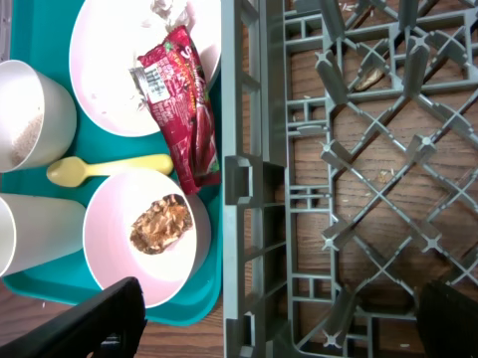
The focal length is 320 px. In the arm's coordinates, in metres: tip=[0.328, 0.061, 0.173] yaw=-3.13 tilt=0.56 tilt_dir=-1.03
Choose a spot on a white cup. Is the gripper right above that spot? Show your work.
White cup: at (22, 228)
Going straight down, the gripper lands at: (327, 249)
Error right in the image ≈ -0.262 m
Error up in the image ≈ -0.003 m
Image right, in the arm's axes = (cos(yaw), sin(yaw)) = (cos(-3.13), sin(-3.13)) = (-1.000, -0.012)
Image up, in the arm's axes = (-sin(yaw), cos(yaw)) = (0.012, -1.000)
Move = error right × image right + error up × image up = -0.262 × (-1.000, -0.012) + (-0.003) × (0.012, -1.000) = (0.262, 0.006) m
Goal = tip + move = (0.328, 0.061) + (0.262, 0.006) = (0.590, 0.067) m
Distance to move = √(0.262² + 0.006²) = 0.262 m
Lined up (within 0.02 m)? 0.262 ≥ 0.02, so no
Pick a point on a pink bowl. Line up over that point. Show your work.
Pink bowl: at (126, 194)
Going straight down, the gripper lands at: (327, 249)
Error right in the image ≈ -0.201 m
Error up in the image ≈ 0.027 m
Image right, in the arm's axes = (cos(yaw), sin(yaw)) = (cos(-3.13), sin(-3.13)) = (-1.000, -0.012)
Image up, in the arm's axes = (-sin(yaw), cos(yaw)) = (0.012, -1.000)
Move = error right × image right + error up × image up = -0.201 × (-1.000, -0.012) + 0.027 × (0.012, -1.000) = (0.201, -0.025) m
Goal = tip + move = (0.328, 0.061) + (0.201, -0.025) = (0.529, 0.036) m
Distance to move = √(0.201² + (-0.025)²) = 0.203 m
Lined up before moving (within 0.02 m)? 0.203 ≥ 0.02, so no
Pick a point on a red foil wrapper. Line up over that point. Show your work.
Red foil wrapper: at (177, 97)
Going straight down, the gripper lands at: (327, 249)
Error right in the image ≈ -0.133 m
Error up in the image ≈ 0.109 m
Image right, in the arm's axes = (cos(yaw), sin(yaw)) = (cos(-3.13), sin(-3.13)) = (-1.000, -0.012)
Image up, in the arm's axes = (-sin(yaw), cos(yaw)) = (0.012, -1.000)
Move = error right × image right + error up × image up = -0.133 × (-1.000, -0.012) + 0.109 × (0.012, -1.000) = (0.134, -0.107) m
Goal = tip + move = (0.328, 0.061) + (0.134, -0.107) = (0.462, -0.046) m
Distance to move = √(0.134² + (-0.107)²) = 0.171 m
Lined up before moving (within 0.02 m)? 0.171 ≥ 0.02, so no
